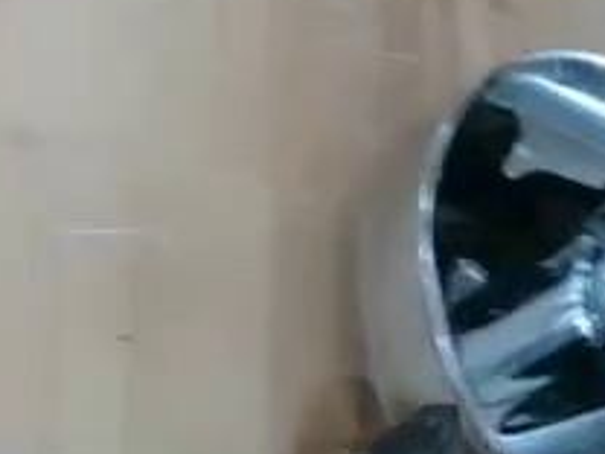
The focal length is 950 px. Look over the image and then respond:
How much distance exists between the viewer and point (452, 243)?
0.437 ft

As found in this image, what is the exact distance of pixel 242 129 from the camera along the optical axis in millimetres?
157

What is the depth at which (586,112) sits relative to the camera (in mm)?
148

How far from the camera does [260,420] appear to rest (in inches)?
5.40

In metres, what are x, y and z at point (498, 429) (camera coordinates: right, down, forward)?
(0.025, 0.026, 0.120)

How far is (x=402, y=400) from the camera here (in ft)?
0.477

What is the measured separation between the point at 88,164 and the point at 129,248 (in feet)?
0.045

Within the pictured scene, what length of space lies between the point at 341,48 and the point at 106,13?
0.039m

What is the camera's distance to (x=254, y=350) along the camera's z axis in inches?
5.57

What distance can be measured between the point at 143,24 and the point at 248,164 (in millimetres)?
27

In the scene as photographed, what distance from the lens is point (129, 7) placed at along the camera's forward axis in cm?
16.0

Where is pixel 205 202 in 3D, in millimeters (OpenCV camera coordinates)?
(-13, -4, 149)

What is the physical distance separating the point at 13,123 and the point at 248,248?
36mm

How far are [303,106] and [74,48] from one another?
0.035 metres

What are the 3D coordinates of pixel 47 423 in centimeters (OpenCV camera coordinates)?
(-3.1, 2.5, 12.8)

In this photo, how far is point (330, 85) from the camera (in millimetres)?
168

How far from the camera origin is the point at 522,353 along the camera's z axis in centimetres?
11.9
